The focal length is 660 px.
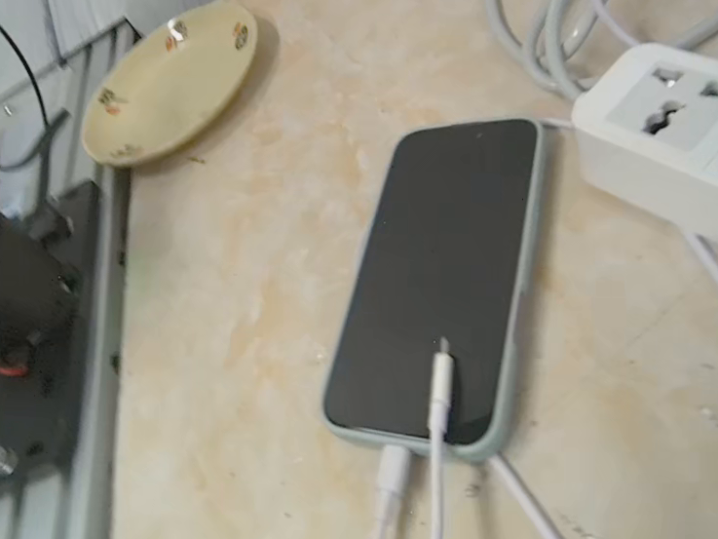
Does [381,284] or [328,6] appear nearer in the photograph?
[381,284]

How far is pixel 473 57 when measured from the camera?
34.5cm

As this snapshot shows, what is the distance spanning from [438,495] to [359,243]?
0.12m

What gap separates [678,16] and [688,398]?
17.0 centimetres

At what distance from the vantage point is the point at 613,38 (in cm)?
31.1

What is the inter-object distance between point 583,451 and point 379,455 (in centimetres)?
7.1

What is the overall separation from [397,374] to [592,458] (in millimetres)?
70

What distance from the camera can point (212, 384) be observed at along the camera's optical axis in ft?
1.01

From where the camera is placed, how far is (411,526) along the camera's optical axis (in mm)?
239

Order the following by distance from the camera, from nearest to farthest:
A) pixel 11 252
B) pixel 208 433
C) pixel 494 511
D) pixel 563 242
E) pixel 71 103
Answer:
pixel 494 511 → pixel 563 242 → pixel 208 433 → pixel 11 252 → pixel 71 103

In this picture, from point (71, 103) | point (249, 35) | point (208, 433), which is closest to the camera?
point (208, 433)

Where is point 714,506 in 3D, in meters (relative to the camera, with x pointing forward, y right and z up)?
(0.207, 0.101, -0.062)

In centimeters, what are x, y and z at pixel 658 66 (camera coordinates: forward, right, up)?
(24.9, 11.1, 7.2)

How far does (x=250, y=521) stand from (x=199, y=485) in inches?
1.24

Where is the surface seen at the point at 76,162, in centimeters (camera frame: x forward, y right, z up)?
(44.0, -20.0, 7.0)

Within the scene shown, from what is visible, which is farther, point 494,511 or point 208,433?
point 208,433

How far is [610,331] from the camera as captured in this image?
24.3 centimetres

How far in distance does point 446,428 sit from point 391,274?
67mm

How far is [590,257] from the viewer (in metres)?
0.26

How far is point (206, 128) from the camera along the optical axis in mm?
412

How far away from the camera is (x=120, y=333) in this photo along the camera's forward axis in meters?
0.36

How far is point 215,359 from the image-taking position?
1.028 feet

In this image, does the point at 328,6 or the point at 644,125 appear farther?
the point at 328,6
